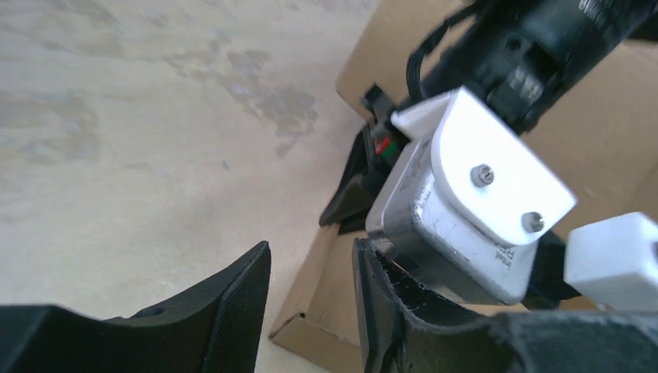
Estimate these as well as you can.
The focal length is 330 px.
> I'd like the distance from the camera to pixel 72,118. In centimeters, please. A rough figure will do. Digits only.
27
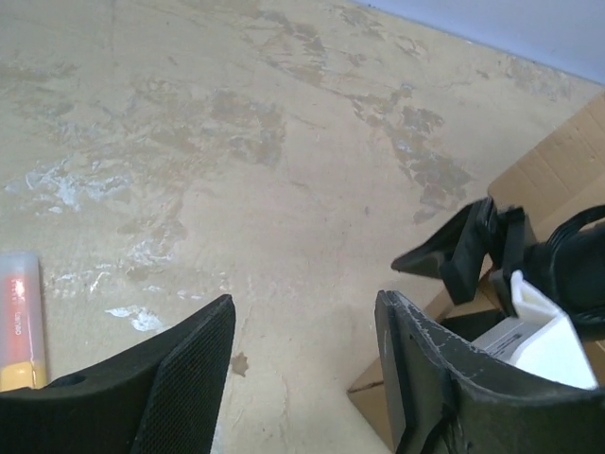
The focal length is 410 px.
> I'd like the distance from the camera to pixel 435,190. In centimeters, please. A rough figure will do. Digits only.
44
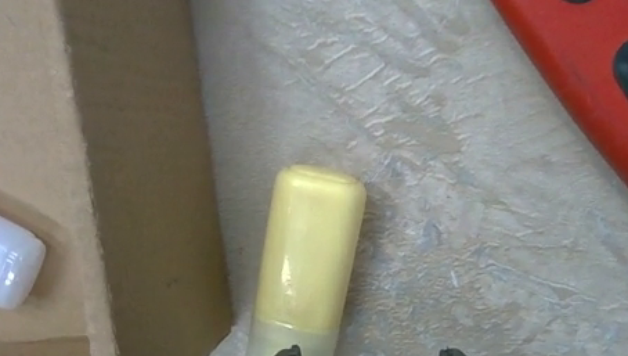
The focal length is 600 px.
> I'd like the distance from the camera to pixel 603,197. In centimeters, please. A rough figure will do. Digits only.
15
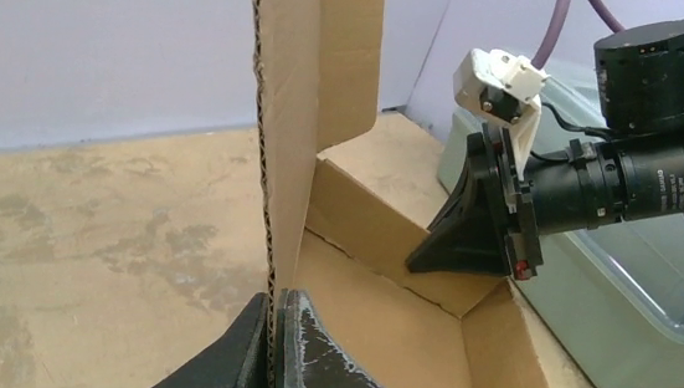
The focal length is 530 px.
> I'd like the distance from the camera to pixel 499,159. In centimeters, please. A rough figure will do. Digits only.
36
